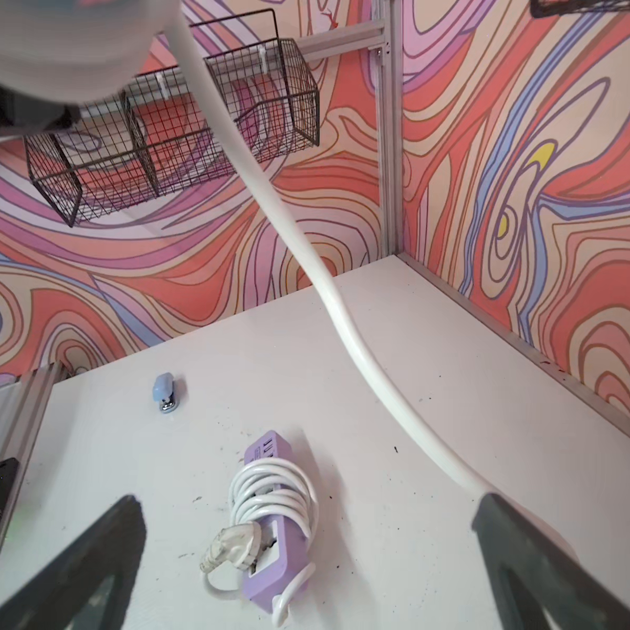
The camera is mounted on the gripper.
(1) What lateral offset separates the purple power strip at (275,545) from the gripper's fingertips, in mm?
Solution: Should be 28 millimeters to the left.
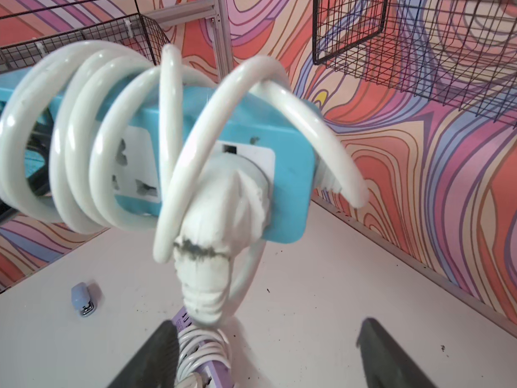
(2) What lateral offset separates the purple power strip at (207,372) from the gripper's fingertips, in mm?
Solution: Should be 81 millimeters to the left.
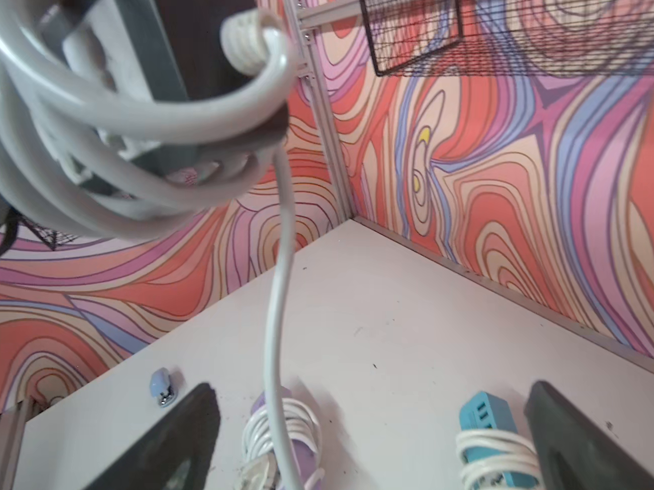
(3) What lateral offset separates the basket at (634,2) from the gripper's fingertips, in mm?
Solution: Should be 258 millimeters to the right.
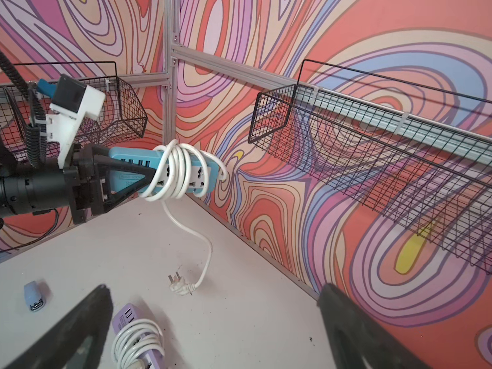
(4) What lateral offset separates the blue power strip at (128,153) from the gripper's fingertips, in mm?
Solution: Should be 115 millimeters to the left.
